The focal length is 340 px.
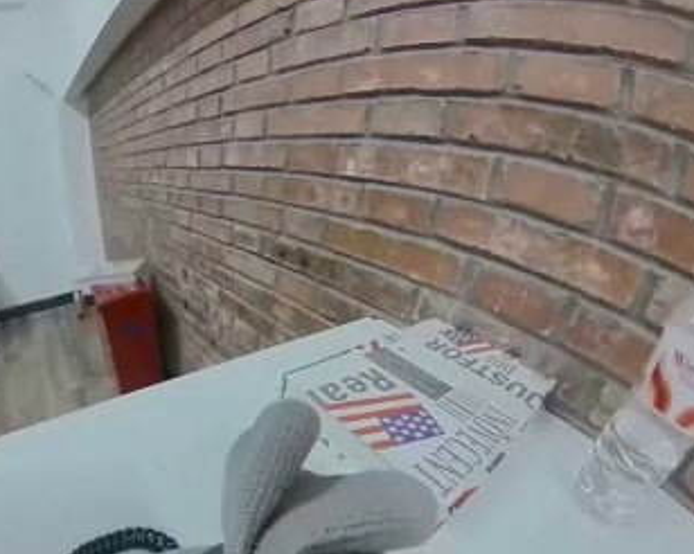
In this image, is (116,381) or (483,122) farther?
(116,381)

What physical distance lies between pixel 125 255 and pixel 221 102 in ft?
4.121

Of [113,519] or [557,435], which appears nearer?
[113,519]

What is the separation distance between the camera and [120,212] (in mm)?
1543

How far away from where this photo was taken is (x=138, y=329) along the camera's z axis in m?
1.078

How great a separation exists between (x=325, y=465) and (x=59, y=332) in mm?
2259

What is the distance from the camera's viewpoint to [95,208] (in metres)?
1.985

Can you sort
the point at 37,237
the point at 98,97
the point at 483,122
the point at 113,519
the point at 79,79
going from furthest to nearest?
the point at 37,237 → the point at 98,97 → the point at 79,79 → the point at 483,122 → the point at 113,519

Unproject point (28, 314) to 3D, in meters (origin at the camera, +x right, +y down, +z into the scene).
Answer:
(-2.268, 0.119, 1.782)

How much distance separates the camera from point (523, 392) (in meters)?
0.326

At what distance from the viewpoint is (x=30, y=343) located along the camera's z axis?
4.799 ft

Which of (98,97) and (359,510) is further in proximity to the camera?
(98,97)

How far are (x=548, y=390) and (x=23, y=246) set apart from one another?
2.752 meters

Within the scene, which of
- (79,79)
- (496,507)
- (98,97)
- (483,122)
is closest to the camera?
(496,507)

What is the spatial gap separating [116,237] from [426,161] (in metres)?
1.879

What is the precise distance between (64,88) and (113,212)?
0.860 m

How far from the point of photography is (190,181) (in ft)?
2.973

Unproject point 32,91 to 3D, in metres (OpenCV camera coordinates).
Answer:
(-1.798, -1.353, 1.550)

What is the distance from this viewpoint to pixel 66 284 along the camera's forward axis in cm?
195.8

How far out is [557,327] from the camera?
0.366m

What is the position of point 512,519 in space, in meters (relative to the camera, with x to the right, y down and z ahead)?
(0.140, 0.171, 0.219)

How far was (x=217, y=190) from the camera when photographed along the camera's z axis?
32.07 inches

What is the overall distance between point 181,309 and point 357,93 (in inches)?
36.87
